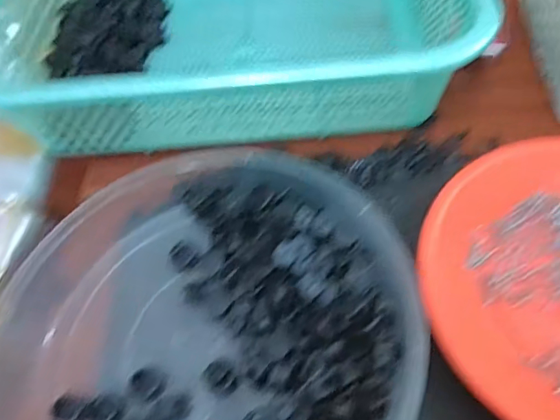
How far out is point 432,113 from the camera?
378 mm

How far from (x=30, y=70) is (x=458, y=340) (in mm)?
397

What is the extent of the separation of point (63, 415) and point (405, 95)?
28.5 cm

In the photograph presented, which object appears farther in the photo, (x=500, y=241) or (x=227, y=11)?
(x=227, y=11)

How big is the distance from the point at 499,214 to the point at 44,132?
339 mm

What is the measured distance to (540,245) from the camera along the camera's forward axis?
30.6 centimetres

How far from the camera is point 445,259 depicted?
0.298 meters

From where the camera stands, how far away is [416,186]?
353mm

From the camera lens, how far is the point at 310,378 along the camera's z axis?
0.278 m

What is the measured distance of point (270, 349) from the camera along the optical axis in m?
0.292

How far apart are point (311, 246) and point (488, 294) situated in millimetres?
112

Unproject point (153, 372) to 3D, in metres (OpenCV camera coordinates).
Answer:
(-0.070, 0.091, 0.300)

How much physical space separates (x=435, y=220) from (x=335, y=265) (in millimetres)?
70

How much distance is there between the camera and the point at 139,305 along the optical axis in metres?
0.332

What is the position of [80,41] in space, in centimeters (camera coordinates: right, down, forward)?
(-17.8, -15.4, 45.8)

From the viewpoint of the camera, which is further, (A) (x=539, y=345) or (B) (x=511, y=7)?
(B) (x=511, y=7)

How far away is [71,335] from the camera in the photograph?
32.6 cm

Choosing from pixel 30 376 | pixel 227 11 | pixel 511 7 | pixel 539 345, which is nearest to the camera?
pixel 539 345

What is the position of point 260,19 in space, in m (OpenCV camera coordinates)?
(-0.019, -0.199, 0.503)

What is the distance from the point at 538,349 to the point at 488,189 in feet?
0.338

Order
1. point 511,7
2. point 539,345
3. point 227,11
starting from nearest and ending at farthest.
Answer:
point 539,345 → point 511,7 → point 227,11

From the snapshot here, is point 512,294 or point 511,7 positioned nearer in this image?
point 512,294

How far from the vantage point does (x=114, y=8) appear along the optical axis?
1.614 feet
